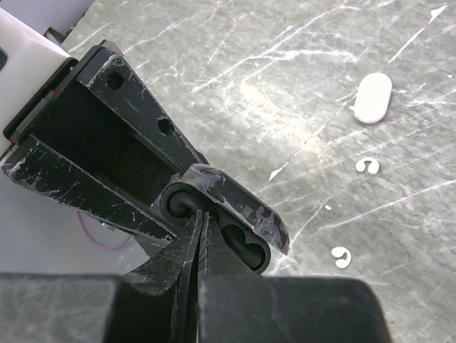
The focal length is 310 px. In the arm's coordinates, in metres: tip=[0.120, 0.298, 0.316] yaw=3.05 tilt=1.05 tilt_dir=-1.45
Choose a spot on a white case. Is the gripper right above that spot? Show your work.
White case: at (371, 97)
Spot straight below the gripper: (286, 225)
Gap right in the picture ≈ 0.117 m
Gap up in the picture ≈ 0.164 m
Picture right, in the arm's axes = (cos(yaw), sin(yaw)) = (cos(3.05), sin(3.05)) = (-0.996, 0.091)
Picture up, in the arm's axes = (-sin(yaw), cos(yaw)) = (-0.091, -0.996)
Move = gap right × picture right + gap up × picture up = 0.117 × (-0.996, 0.091) + 0.164 × (-0.091, -0.996) = (-0.131, -0.153) m
Target = tip + move = (0.120, 0.298) + (-0.131, -0.153) = (-0.011, 0.145) m
Distance to move = √((-0.131)² + (-0.153)²) = 0.201 m
Lined up (within 0.02 m)? 0.201 ≥ 0.02, so no
